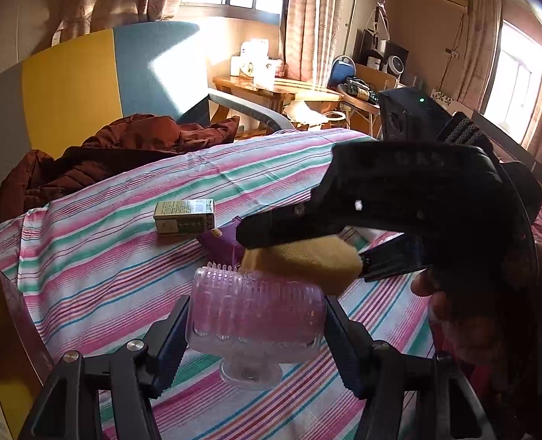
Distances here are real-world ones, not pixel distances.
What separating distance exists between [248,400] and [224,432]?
0.114 ft

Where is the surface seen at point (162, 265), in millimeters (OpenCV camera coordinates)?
(-117, 48, 230)

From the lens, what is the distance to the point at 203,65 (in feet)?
2.708

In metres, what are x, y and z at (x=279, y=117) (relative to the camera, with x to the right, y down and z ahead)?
(0.030, -0.336, 0.718)

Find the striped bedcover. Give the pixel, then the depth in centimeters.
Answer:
(117, 259), 22.2 centimeters

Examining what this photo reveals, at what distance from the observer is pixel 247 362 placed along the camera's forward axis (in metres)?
0.101

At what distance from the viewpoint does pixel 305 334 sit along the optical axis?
0.103 metres

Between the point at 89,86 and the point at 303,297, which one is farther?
the point at 89,86

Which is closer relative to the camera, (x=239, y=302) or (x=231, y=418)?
(x=239, y=302)

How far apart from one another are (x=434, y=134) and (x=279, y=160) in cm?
35.9

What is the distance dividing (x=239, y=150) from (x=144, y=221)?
0.249 m

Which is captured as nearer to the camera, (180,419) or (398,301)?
(180,419)

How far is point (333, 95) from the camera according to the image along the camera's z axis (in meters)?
1.098

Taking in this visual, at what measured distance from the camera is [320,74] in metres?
1.332

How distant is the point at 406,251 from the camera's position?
14.4cm

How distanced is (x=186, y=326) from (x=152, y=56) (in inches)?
38.53

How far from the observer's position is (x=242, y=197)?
34.2 centimetres

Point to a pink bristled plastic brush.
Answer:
(255, 307)

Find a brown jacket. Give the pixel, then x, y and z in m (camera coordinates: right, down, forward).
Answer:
[117,160], at (-0.314, -0.130, 0.401)

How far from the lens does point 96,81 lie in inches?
21.70
